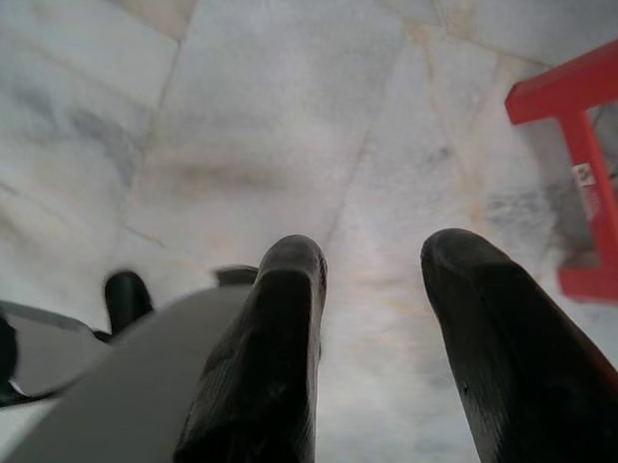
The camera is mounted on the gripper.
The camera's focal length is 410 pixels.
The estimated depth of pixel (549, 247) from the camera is 23.8 inches.
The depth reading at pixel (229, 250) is 24.5 inches.
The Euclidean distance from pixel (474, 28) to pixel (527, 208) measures 10.9 inches.
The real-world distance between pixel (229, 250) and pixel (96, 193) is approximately 8.8 inches.
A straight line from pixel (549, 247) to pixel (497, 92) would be 9.6 inches long.
